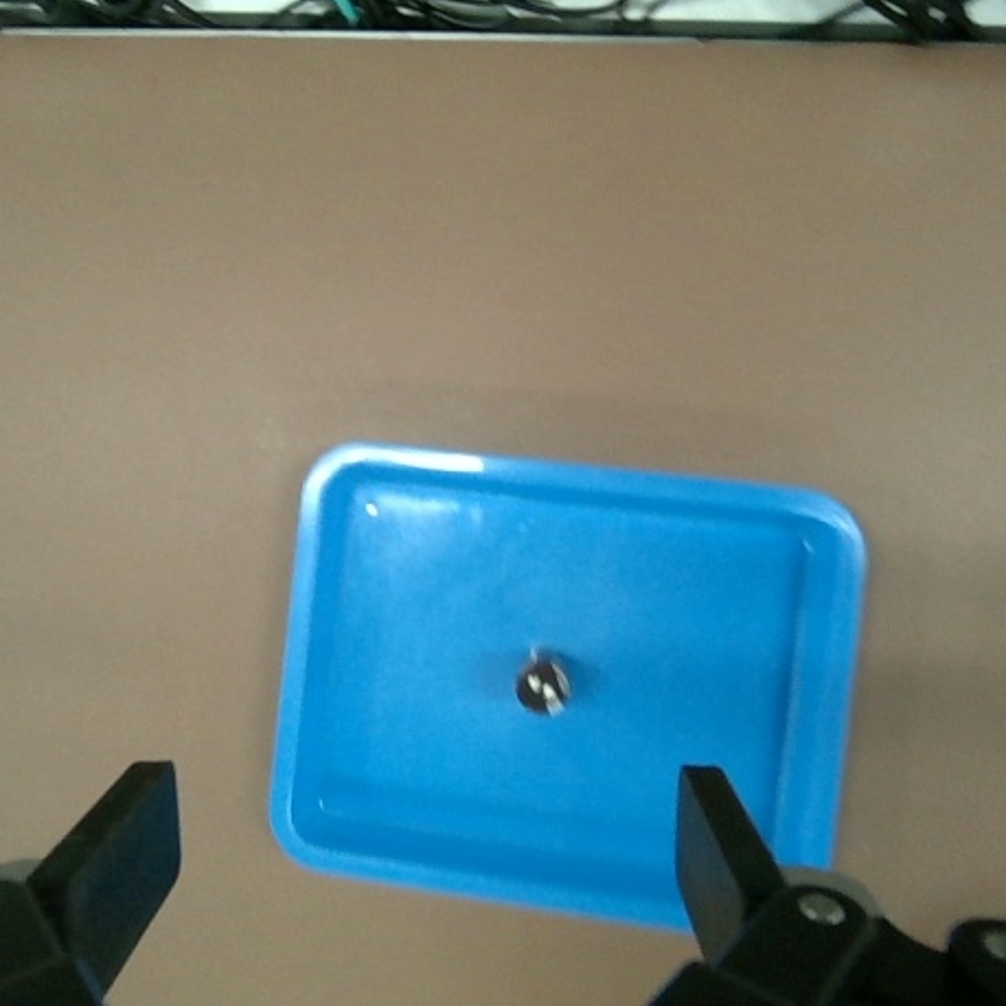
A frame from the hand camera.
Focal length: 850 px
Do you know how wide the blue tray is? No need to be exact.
34 centimeters.
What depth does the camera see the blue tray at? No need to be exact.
52 centimeters.
